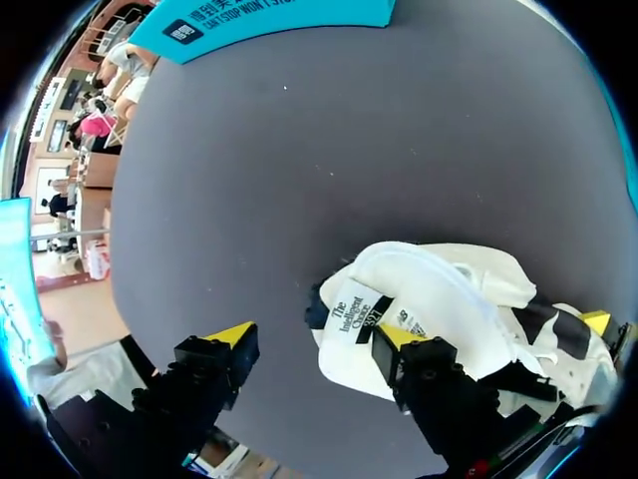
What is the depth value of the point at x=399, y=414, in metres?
About 0.144 metres.
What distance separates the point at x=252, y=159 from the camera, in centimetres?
That's 17.3 centimetres.
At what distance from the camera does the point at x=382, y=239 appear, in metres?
0.142 metres.
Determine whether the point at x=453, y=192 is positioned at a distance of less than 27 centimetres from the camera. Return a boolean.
True
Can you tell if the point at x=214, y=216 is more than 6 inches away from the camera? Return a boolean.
True
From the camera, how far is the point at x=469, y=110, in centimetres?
Depth: 10.6 centimetres.
